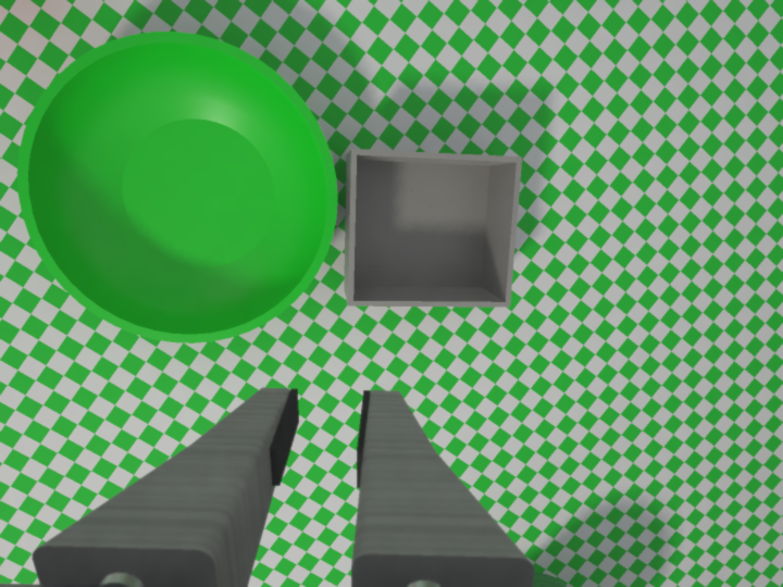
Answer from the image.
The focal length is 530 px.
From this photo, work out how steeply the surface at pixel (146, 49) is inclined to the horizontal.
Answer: approx. 81 deg
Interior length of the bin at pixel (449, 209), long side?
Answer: approx. 7 centimetres
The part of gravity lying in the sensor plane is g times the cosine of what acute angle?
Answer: approx. 76 deg
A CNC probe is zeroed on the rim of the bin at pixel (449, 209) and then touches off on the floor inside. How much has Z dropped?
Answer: approx. 4 centimetres
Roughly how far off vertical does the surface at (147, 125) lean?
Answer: approx. 63 deg
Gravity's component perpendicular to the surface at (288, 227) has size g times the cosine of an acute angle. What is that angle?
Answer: approx. 32 deg
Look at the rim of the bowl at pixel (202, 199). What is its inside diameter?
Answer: approx. 12 centimetres
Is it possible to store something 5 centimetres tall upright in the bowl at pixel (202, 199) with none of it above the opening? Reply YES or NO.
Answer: NO
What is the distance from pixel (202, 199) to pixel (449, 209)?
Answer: approx. 12 centimetres
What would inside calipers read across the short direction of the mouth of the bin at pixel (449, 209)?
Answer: approx. 6 centimetres
